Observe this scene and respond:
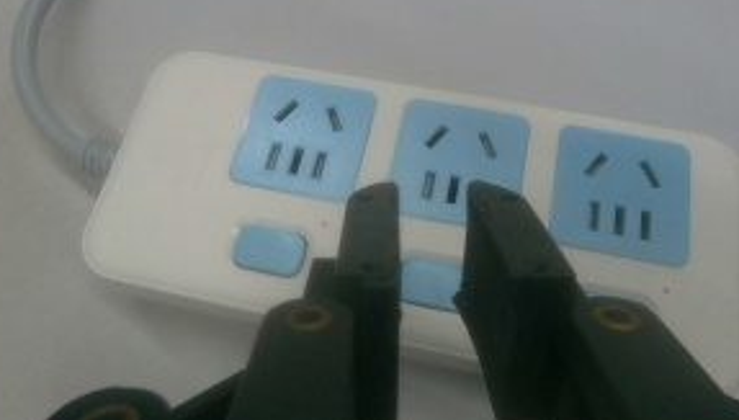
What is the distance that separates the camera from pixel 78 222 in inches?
7.03

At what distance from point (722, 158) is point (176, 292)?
14.3cm

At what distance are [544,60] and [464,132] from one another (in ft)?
0.205

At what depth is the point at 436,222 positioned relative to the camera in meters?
0.140

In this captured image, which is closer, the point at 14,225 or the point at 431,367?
the point at 431,367

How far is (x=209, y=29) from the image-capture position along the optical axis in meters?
0.202

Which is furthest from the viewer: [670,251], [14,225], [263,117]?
[14,225]

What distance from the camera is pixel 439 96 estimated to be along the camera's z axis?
0.154m

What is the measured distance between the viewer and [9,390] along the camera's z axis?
16.2 centimetres

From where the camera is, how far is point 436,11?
0.200 metres

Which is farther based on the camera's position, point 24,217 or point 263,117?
point 24,217

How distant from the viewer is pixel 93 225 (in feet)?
0.481

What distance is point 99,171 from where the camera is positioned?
0.538 feet

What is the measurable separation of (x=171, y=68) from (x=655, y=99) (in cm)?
15.5

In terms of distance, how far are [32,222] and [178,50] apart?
0.075 m

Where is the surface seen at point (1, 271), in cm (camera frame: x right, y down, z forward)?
(-11.3, 1.9, 17.4)

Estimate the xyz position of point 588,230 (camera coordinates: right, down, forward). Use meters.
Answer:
(0.054, 0.005, 0.137)

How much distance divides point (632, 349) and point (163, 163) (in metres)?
0.126

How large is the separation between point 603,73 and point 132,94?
0.162 m

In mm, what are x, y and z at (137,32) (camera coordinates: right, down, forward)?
(-84, -65, 203)

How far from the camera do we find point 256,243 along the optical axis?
14.2 cm

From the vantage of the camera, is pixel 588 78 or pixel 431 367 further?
pixel 588 78

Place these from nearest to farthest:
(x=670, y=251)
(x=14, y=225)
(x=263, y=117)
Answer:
1. (x=670, y=251)
2. (x=263, y=117)
3. (x=14, y=225)
